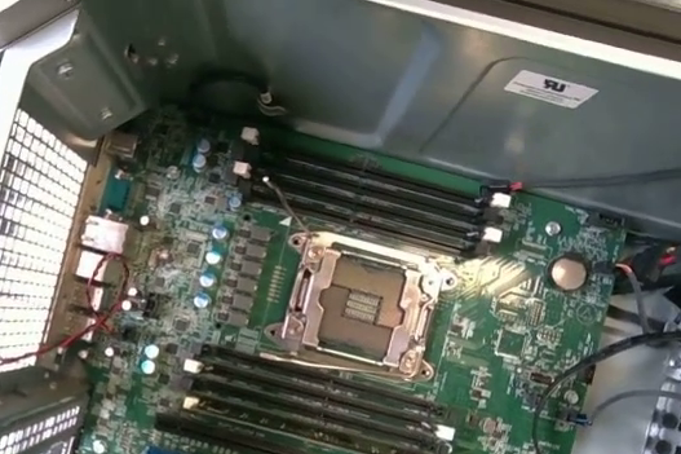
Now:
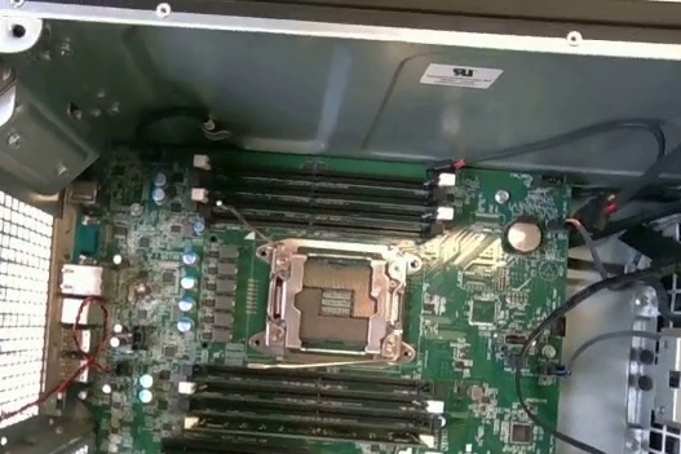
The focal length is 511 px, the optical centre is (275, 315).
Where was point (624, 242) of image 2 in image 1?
[669, 299]
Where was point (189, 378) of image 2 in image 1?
[196, 356]
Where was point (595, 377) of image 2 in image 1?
[612, 432]
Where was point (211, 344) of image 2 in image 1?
[225, 326]
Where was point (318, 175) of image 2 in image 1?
[367, 171]
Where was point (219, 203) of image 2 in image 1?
[264, 180]
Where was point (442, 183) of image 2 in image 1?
[495, 202]
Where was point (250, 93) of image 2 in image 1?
[318, 70]
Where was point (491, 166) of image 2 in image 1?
[547, 194]
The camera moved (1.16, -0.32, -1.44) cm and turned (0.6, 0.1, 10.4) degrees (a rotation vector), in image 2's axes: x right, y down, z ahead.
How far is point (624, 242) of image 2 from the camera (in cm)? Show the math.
Match in image 1: (669, 299)
Lens distortion: small
Corrected for the turn = (669, 299) rotated by (-0.6, -0.1, -10.4) degrees = (658, 234)
Parallax in x = 658 - 624 = 34 px
Pixels from centre = 658 - 275 = 383 px
Depth = (focal length * move right - pixels from centre * move ahead) / parallax = (511 * 1.16 - 383 * (-1.44)) / 34 = (592.76 - (-551.52)) / 34 = 1144.28 / 34 = 33.7 cm
